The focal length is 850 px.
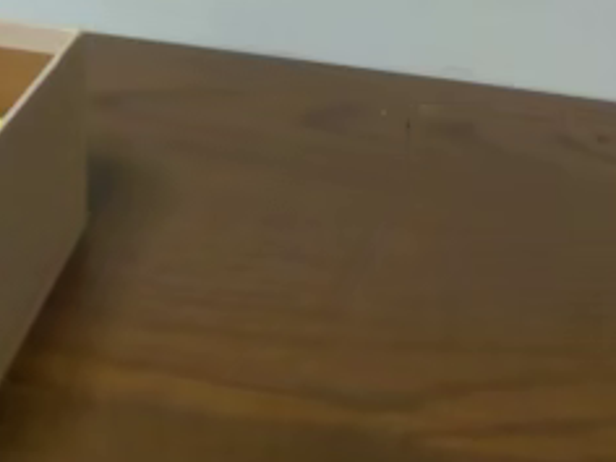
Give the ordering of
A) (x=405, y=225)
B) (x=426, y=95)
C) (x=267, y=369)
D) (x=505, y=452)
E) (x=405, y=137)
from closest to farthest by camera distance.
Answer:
(x=505, y=452) < (x=267, y=369) < (x=405, y=225) < (x=405, y=137) < (x=426, y=95)

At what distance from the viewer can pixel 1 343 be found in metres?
0.323

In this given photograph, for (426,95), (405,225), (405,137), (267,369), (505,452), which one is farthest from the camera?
(426,95)

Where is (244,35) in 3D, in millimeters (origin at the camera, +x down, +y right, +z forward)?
(-142, -46, 605)

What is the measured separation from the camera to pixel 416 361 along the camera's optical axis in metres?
0.367

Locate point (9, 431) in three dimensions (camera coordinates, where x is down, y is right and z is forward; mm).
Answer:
(72, -108, 309)

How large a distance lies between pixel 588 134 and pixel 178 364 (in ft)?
1.155

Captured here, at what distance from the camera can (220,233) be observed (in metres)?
0.426

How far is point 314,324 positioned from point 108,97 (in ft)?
0.779

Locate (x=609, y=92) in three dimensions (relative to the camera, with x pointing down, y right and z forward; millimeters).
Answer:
(-102, 221, 618)

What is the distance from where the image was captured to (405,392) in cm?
35.0

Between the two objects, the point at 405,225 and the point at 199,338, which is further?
the point at 405,225

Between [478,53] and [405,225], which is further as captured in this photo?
[478,53]

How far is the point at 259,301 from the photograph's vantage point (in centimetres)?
38.6

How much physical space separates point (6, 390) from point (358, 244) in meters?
0.185

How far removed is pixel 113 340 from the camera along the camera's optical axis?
354 millimetres

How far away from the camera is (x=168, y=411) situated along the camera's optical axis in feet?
1.071

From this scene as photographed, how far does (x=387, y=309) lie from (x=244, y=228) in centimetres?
8.8

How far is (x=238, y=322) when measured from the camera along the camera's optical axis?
0.374 metres

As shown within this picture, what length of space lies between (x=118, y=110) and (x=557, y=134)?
11.35 inches

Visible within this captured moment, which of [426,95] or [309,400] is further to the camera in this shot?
[426,95]

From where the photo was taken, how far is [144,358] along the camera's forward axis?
13.67 inches

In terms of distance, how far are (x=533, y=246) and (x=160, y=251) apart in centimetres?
19.4
